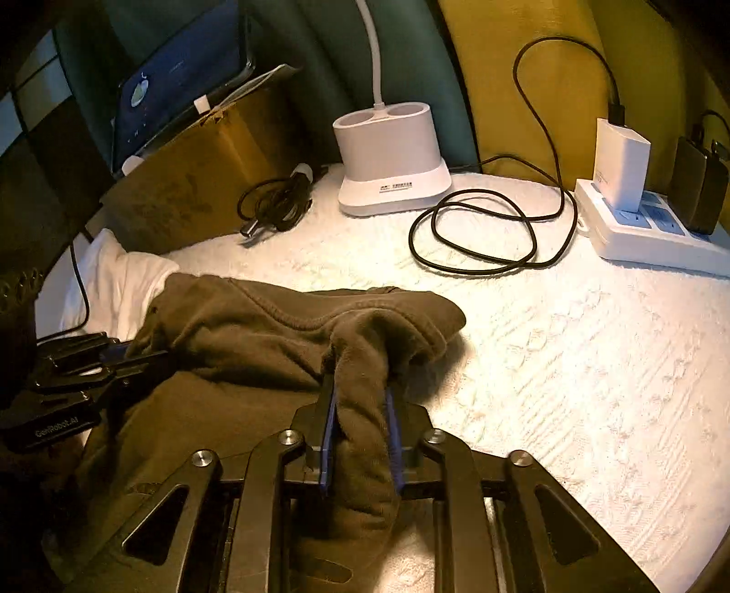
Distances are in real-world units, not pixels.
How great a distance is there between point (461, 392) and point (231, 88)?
0.29 meters

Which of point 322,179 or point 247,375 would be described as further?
point 322,179

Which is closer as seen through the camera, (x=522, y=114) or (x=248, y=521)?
(x=248, y=521)

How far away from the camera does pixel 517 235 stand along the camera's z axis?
0.548ft

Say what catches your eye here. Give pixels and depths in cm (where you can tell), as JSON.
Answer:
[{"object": "bench", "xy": [570, 365], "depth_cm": 10.7}, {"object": "power strip", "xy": [638, 232]}, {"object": "coiled black cable", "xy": [483, 228]}]

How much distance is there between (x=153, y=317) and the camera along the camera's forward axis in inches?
5.83

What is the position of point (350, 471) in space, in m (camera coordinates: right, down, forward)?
(-0.004, 0.055, 0.084)

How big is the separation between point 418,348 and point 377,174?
0.620 ft

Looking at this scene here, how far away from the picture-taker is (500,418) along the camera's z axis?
105mm

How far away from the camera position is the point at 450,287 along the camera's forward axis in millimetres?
158

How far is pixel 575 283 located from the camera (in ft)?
0.43

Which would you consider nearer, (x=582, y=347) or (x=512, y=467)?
(x=512, y=467)

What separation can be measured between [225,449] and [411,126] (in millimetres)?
261

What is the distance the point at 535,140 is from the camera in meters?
0.17

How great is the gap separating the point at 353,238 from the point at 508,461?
0.600 feet

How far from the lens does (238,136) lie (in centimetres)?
20.1

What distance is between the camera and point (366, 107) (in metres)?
0.23

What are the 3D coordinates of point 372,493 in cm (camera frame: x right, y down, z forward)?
(0.4, 6.2, 8.1)
